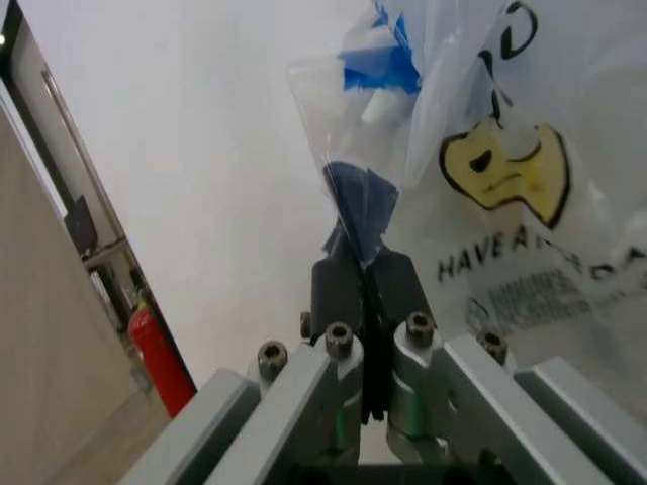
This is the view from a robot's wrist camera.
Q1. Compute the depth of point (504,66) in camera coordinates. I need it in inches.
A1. 11.3

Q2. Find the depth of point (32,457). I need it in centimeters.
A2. 163.1

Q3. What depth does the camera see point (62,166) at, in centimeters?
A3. 342.1

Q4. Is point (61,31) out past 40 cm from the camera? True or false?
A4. true

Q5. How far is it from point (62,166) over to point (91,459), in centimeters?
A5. 282.6

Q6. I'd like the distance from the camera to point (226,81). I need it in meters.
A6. 0.502

